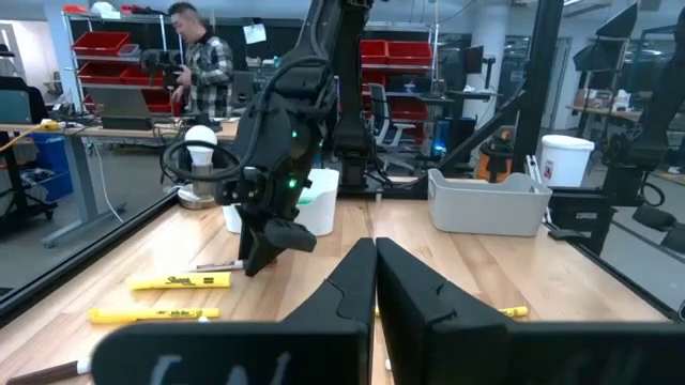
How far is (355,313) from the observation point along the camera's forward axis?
0.06m

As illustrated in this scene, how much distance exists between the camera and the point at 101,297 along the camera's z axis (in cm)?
40.7

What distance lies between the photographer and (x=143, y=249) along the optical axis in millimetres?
521

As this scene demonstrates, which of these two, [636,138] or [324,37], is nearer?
[324,37]

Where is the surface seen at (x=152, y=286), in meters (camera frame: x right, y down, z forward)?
(-0.238, 0.111, 0.426)

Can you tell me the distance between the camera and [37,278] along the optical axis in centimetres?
41.3

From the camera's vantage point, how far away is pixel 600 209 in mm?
766

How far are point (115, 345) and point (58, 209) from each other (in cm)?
363.2

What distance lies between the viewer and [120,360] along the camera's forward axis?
35 mm

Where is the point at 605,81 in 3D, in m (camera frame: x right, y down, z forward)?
(3.046, -1.340, 4.023)

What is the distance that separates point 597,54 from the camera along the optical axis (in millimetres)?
3954

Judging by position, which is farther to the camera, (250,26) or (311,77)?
(250,26)

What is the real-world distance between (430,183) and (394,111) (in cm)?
348.1

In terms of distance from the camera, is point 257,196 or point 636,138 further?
point 636,138

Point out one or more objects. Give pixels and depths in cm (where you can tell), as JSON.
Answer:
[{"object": "person", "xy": [198, 48]}, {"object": "table", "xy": [401, 227], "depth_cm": 62.8}]

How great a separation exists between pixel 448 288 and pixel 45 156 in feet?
12.23

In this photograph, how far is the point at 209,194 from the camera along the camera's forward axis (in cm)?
70.6

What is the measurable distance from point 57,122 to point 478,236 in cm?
236.1
